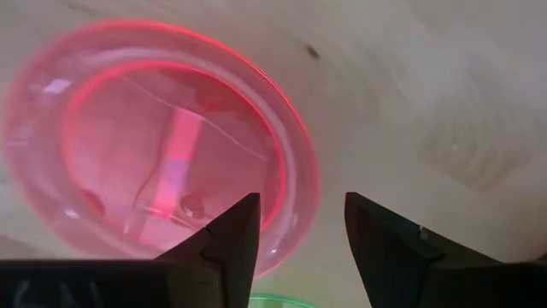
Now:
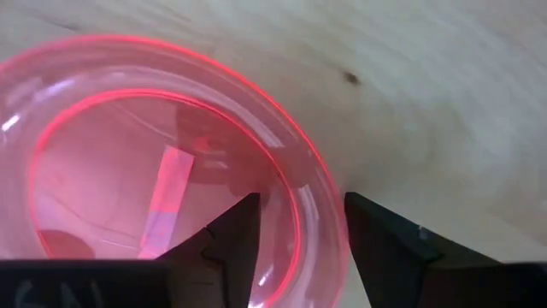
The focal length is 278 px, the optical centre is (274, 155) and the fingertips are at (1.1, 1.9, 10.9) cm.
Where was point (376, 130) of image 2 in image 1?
[333, 94]
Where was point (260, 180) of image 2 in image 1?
[254, 137]
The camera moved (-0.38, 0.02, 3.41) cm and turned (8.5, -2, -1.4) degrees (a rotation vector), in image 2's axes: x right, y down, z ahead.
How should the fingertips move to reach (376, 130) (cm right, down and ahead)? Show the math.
Match in image 1: (333, 94)
Lens distortion: small
Corrected for the turn = (333, 94) rotated by (-8.5, 2, 1.4) degrees = (343, 137)
Parallax in x = 343 - 376 = -33 px
Pixels from centre = 343 - 274 = 69 px
Depth = (focal length * move right - pixels from centre * move ahead) / parallax = (278 * (-0.38) - 69 * 3.41) / (-33) = (-105.64 - 235.29) / (-33) = -340.93 / (-33) = 10.3 cm
Right of the camera = (x - centre x) * depth / focal length = (376 - 274) * 10.3 / 278 = 3.8 cm
Down from the camera = (y - centre y) * depth / focal length = (130 - 155) * 10.3 / 278 = -0.9 cm
From the fingertips = (right, down, depth) - fingertips = (3.8, -0.9, 10.3) - (1.1, 1.9, 10.9) = (2.7, -2.8, -0.6) cm
Between the fingers? no
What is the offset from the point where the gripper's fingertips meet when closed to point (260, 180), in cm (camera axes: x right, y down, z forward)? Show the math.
Match in image 1: (254, 137)
Lens distortion: small
Corrected for the turn = (254, 137) rotated by (-8.5, 2, 1.4) degrees = (264, 178)
Parallax in x = 264 - 260 = 4 px, too small to triangulate
Depth by eye ~ 11.5 cm
Right of the camera = (x - centre x) * depth / focal length = (260 - 274) * 11.5 / 278 = -0.6 cm
Down from the camera = (y - centre y) * depth / focal length = (180 - 155) * 11.5 / 278 = 1.0 cm
From the fingertips = (right, down, depth) - fingertips = (-0.6, 1.0, 11.5) - (1.1, 1.9, 10.9) = (-1.7, -0.9, 0.6) cm
Between the fingers? maybe
